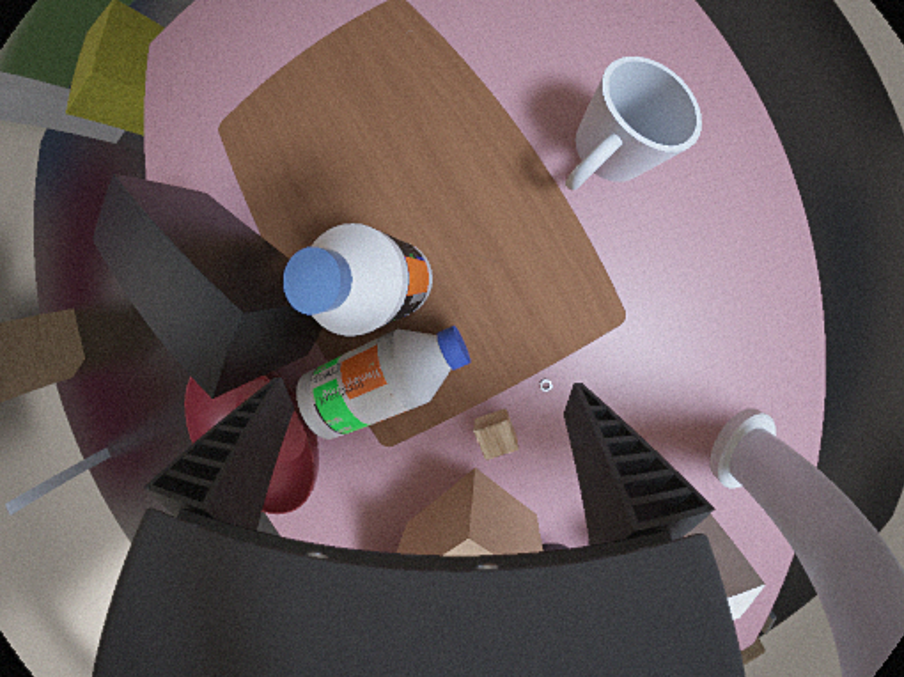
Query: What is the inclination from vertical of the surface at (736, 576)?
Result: roughly 0 degrees
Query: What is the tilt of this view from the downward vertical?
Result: roughly 12 degrees
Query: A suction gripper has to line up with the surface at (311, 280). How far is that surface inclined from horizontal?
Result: roughly 0 degrees
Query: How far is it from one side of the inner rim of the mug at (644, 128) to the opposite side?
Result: roughly 2.5 inches
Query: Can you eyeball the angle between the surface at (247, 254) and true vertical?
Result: roughly 0 degrees
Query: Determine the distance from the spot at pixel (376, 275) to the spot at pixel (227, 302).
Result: roughly 3.4 inches
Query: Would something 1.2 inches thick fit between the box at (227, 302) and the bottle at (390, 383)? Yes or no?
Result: no
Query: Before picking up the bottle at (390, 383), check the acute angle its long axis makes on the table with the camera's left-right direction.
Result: roughly 25 degrees
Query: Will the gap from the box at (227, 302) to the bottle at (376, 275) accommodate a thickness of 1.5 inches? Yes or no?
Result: no
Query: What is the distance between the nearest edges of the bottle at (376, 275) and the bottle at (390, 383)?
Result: roughly 0.3 inches
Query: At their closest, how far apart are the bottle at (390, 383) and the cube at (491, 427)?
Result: roughly 1.7 inches
